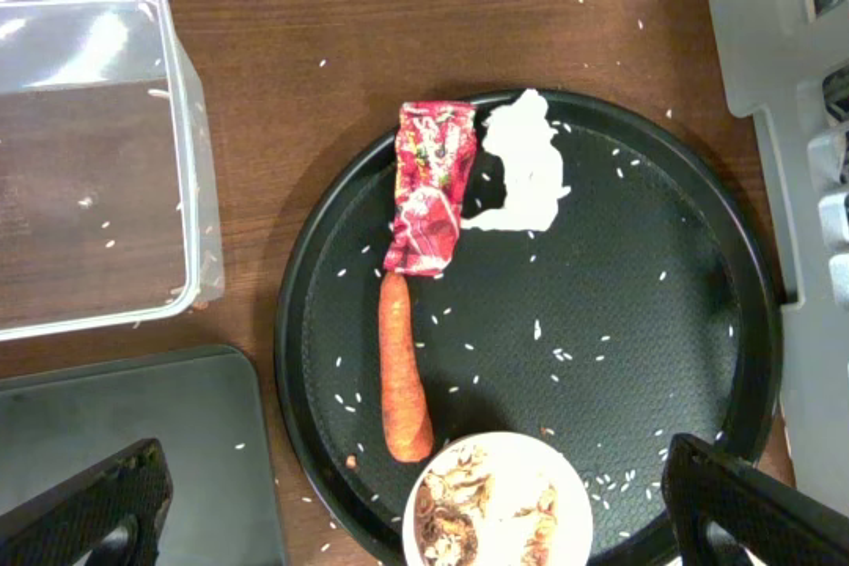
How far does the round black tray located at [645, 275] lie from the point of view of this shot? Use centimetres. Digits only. 38.4
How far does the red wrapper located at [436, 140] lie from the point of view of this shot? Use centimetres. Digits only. 35.0
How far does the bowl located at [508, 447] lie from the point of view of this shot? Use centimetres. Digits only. 34.5
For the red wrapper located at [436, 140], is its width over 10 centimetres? no
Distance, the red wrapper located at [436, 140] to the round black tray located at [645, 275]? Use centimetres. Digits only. 18.6
